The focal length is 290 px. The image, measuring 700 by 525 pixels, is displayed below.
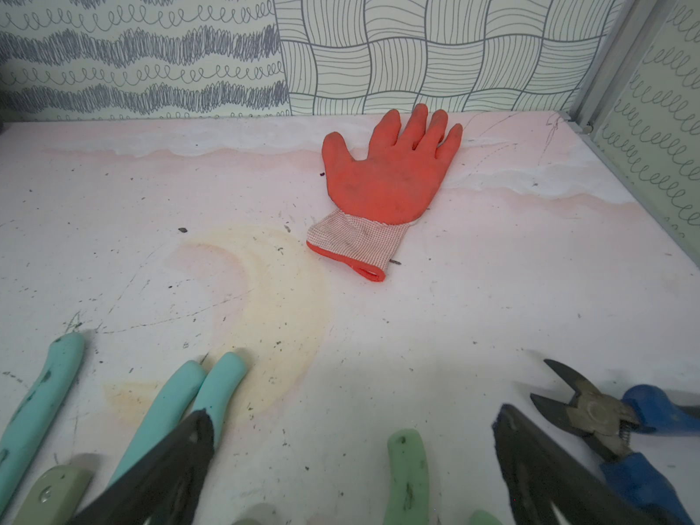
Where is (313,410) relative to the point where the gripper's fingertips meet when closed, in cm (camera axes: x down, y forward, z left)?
(2.6, 6.6, 2.0)

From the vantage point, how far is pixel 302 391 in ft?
0.552

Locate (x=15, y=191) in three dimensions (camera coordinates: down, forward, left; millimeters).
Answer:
(-65, 287, 331)

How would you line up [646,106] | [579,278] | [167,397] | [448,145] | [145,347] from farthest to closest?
[646,106], [448,145], [579,278], [145,347], [167,397]

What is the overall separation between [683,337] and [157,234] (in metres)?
0.380

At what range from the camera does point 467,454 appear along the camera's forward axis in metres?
0.149

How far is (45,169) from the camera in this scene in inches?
12.14

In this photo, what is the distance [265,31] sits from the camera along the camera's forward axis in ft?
1.107

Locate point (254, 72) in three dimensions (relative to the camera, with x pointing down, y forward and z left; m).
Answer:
(-0.224, 0.367, 0.121)

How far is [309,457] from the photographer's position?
0.149 metres

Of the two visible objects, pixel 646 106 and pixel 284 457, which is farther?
pixel 646 106

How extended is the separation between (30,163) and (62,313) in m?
0.232

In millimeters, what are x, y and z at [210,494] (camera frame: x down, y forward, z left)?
(102, 140, 66)

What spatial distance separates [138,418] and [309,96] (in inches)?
14.57

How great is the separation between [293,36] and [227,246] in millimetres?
259

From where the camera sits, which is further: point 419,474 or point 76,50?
point 76,50

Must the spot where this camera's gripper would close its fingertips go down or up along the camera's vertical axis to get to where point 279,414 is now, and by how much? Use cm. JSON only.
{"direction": "down", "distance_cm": 2.8}

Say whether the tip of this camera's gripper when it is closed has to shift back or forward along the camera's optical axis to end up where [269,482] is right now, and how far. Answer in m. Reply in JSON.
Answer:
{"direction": "forward", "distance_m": 0.047}

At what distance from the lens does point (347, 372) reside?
0.174 meters

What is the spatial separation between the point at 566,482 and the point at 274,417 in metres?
0.134

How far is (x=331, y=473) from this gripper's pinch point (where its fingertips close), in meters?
0.068

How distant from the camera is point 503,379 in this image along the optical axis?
170 mm

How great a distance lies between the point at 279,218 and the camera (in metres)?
0.256

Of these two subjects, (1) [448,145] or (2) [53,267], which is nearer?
(2) [53,267]

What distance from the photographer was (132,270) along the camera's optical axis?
0.734ft

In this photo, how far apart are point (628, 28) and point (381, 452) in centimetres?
47.3

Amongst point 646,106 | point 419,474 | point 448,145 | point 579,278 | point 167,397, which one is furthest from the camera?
point 646,106
